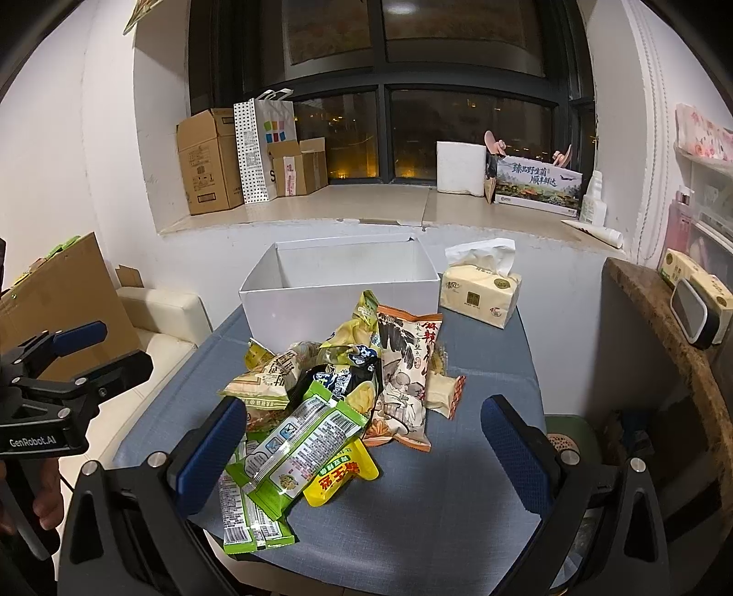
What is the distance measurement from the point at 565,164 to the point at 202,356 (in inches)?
43.73

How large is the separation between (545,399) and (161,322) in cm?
141.4

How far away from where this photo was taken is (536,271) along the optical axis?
548mm

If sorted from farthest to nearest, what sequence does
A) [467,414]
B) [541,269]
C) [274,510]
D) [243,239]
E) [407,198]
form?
[407,198]
[243,239]
[541,269]
[467,414]
[274,510]

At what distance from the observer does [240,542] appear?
0.194m

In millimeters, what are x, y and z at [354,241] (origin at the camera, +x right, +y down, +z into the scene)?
(-13, -148, 539)

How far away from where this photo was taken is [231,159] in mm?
807

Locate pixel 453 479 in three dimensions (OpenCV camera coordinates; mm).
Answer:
(99, 174, 256)

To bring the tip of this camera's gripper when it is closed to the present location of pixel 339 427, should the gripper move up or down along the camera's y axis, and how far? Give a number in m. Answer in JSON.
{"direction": "down", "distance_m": 0.078}

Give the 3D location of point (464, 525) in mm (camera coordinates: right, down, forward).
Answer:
(102, 206, 210)

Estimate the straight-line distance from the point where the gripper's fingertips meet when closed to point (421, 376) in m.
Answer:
0.182

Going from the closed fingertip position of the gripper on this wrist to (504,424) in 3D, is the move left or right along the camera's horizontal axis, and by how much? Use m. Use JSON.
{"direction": "right", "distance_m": 0.051}

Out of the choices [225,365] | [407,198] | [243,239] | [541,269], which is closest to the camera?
[225,365]

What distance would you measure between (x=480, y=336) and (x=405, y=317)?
18.6 cm

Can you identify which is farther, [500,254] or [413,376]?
[500,254]

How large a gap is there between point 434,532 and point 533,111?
1.260 metres

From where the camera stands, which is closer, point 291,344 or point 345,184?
point 291,344

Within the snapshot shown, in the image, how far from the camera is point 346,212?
0.676 metres

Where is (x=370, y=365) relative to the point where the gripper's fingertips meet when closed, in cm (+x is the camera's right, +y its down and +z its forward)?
(1.0, 2.1, 20.2)

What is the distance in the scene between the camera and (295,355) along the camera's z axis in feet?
1.093

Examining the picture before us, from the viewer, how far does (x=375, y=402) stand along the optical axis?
0.319m

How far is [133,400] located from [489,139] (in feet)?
4.926

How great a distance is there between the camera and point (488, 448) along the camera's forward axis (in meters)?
0.281

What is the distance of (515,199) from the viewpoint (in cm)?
72.3

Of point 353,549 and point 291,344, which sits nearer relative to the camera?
point 353,549

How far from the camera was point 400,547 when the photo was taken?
0.200m

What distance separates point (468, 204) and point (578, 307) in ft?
1.369
